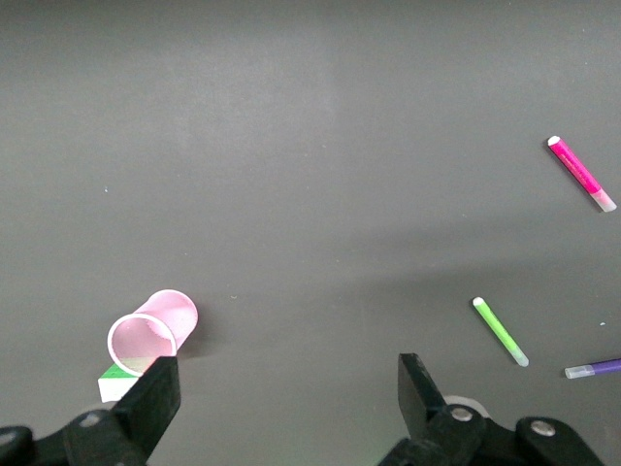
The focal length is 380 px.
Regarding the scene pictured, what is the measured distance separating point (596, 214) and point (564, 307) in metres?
0.140

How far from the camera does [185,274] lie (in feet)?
1.846

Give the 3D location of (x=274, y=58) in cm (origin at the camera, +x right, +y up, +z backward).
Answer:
(-5.2, 23.4, -49.0)

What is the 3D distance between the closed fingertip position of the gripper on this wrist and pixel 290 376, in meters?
0.457

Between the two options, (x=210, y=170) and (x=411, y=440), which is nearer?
(x=411, y=440)

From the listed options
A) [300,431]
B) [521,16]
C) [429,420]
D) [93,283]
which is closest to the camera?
[429,420]

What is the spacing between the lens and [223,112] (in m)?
0.508

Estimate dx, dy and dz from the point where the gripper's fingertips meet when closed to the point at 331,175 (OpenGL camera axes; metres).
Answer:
(0.035, 0.148, -0.356)

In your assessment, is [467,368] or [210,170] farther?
[467,368]

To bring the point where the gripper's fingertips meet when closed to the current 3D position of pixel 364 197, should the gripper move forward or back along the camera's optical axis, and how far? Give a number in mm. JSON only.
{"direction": "forward", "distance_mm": 361}

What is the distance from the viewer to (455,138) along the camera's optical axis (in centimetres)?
50.2

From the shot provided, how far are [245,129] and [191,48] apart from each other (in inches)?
4.89

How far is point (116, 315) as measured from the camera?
582mm

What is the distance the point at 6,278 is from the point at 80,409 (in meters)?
0.244

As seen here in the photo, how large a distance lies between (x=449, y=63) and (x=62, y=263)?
62.2 centimetres

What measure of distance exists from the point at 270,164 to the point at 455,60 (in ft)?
0.908

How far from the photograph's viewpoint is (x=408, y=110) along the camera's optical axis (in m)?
0.497

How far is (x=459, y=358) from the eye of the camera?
57.2cm

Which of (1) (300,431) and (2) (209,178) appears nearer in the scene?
(2) (209,178)

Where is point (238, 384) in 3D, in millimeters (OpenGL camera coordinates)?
(-121, -237, -601)

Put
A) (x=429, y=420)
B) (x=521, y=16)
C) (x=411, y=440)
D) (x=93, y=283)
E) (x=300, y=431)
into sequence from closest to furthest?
1. (x=411, y=440)
2. (x=429, y=420)
3. (x=521, y=16)
4. (x=93, y=283)
5. (x=300, y=431)

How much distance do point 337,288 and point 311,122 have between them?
0.783ft

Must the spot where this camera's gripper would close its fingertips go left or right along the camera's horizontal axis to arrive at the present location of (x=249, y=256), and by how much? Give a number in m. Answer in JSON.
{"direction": "left", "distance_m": 0.083}

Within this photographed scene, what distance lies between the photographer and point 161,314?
50.4 centimetres

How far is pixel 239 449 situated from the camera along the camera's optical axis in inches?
24.72

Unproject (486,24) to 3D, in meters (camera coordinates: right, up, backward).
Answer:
(0.218, 0.268, -0.470)

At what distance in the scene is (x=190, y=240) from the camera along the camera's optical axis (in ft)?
1.806
